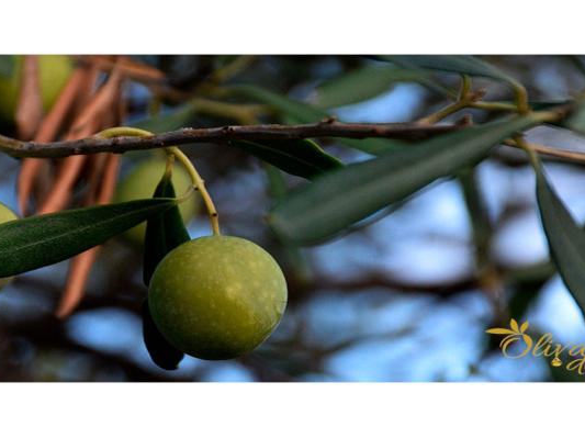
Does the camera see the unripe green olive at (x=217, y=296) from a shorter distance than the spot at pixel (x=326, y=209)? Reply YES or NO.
NO.
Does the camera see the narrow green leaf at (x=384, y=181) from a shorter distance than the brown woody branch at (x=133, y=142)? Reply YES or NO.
YES.
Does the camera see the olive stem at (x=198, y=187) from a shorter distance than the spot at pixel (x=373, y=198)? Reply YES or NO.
NO.
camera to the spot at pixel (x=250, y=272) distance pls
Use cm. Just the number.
12.8
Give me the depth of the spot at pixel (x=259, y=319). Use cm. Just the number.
12.7
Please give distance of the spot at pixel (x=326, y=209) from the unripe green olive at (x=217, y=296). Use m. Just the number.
0.033
